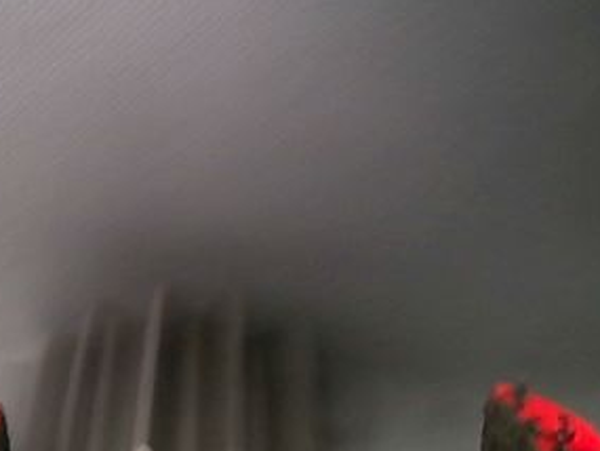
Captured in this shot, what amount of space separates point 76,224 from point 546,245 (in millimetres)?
60

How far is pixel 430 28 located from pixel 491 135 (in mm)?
16

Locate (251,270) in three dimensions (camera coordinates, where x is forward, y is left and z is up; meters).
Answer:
(0.108, 0.007, -0.006)

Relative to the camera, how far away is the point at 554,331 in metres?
0.118

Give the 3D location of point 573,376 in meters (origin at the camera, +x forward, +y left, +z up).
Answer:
(0.124, -0.039, -0.022)

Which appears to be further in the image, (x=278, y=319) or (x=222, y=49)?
(x=278, y=319)

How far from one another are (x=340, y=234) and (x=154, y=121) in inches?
1.12

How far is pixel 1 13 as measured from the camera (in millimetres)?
84

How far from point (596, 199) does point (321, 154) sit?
0.114 feet

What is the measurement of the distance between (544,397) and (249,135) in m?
0.062

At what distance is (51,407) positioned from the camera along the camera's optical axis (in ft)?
0.302

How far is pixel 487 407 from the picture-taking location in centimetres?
9.1

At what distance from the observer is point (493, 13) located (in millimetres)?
90

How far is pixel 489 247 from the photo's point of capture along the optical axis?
109 millimetres

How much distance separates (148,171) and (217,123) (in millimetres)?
11

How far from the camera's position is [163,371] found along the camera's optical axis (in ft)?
0.311

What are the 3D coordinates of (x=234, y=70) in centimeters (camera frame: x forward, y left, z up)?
(9.1, 0.8, 1.8)

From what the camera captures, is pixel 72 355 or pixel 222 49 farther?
pixel 72 355

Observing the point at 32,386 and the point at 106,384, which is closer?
the point at 106,384

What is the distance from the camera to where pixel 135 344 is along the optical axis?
109mm

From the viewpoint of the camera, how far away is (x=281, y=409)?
9.5 cm
